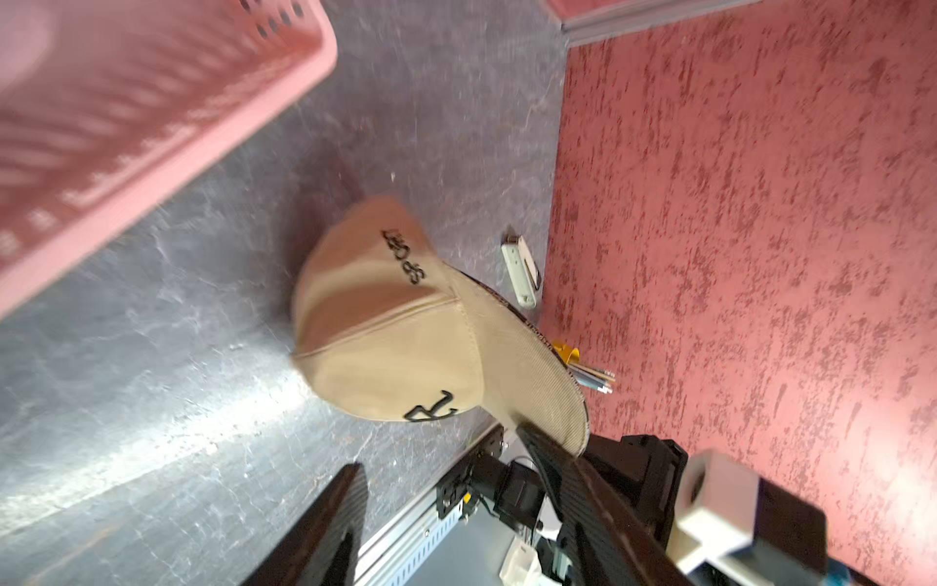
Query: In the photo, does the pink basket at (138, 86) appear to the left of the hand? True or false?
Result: true
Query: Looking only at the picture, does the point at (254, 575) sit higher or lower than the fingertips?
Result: lower
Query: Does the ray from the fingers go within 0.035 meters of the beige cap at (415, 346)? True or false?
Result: false
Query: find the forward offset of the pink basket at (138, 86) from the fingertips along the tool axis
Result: 16.4 centimeters
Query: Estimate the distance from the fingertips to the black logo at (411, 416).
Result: 16.0 centimeters
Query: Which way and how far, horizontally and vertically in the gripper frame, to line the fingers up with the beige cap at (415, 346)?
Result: left by 3.3 centimeters, down by 4.3 centimeters
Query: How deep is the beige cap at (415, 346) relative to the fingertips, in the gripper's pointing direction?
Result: 11.9 centimeters
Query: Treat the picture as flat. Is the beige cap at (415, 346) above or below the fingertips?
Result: above
